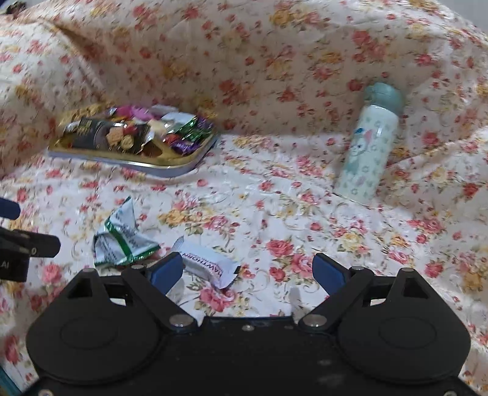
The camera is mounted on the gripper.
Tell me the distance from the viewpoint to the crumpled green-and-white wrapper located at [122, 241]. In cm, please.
Around 17.2 centimeters.

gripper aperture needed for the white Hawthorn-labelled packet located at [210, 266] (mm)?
I'd say 27 millimeters.

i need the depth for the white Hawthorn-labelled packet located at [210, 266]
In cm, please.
Around 18.2 centimeters.

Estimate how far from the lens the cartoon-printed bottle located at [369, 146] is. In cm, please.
29.1 centimeters, roughly.

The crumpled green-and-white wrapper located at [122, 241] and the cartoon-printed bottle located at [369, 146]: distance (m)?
Somewhere around 0.327 meters.

